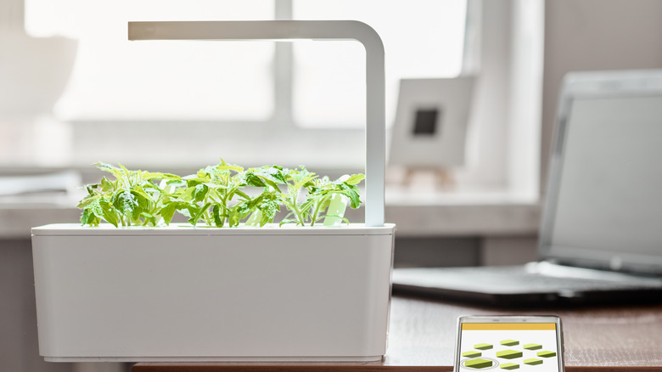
### How long is the white planter rim at 213,231 (centimetres)? Use a full sentence.
In real life, the white planter rim at 213,231 is about 28.3 centimeters long.

### how wide is the smart garden planter at 226,263, more than 13 centimeters? Write 1 for yes and 0 for no.
1

### How far is the white planter rim at 213,231 to the lamp arm at 304,33 (centimetres)? Use a full sentence.
The distance separating the white planter rim at 213,231 and the lamp arm at 304,33 is roughly 17.3 centimeters.

### How far does the camera sit from the lamp arm at 304,33 (centimetres)? Use a full sentence.
In camera coordinates, the lamp arm at 304,33 has a depth of 85.1 centimeters.

